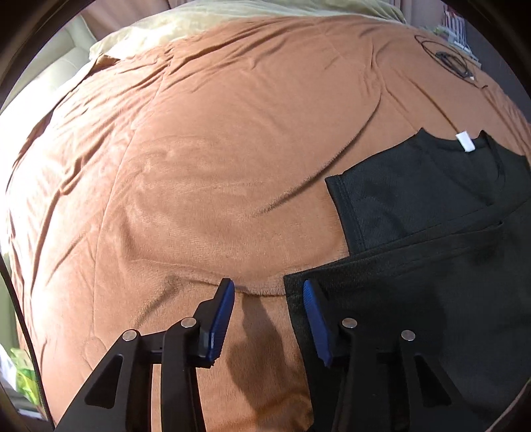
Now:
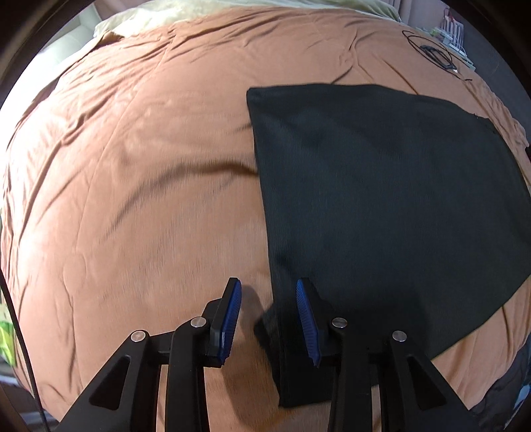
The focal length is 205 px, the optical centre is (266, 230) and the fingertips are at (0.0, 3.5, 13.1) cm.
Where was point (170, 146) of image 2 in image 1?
[179, 229]
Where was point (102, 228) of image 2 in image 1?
[119, 323]
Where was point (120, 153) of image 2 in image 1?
[122, 226]
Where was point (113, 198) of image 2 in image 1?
[126, 292]
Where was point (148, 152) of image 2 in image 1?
[153, 233]
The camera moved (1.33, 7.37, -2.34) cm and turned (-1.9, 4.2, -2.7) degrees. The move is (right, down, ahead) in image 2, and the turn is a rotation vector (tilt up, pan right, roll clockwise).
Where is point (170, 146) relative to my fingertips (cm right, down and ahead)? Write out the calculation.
In image 1: (179, 229)
Lens distortion: too large to triangulate
Depth by eye ≈ 17.5 cm
Right of the camera ≈ -9.5 cm
Down from the camera ≈ -8.3 cm
From the fingertips = (right, down, depth) − fingertips = (-9.5, -8.3, 17.5) − (0.0, 3.5, 13.1) = (-9.5, -11.8, 4.4) cm
Between the fingers? no
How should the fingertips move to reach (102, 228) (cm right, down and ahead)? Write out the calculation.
In image 1: (119, 323)
Lens distortion: too large to triangulate
Depth by eye ≈ 15.1 cm
Right of the camera ≈ -15.8 cm
Down from the camera ≈ -0.2 cm
From the fingertips = (right, down, depth) − fingertips = (-15.8, -0.2, 15.1) − (0.0, 3.5, 13.1) = (-15.8, -3.7, 2.0) cm
Between the fingers? no
